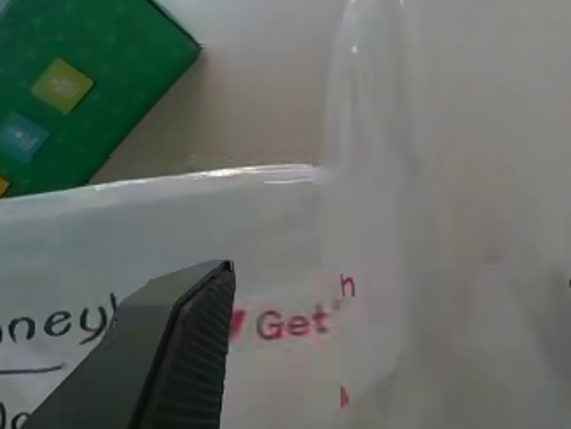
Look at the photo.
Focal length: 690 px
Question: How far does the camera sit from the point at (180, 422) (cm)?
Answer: 7.3

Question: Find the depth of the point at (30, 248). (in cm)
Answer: 15.7

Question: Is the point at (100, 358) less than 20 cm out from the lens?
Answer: Yes.

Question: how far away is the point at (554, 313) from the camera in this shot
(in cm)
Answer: 10.4

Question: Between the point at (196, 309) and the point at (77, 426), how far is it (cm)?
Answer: 2.1

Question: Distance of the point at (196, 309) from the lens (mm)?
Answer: 80

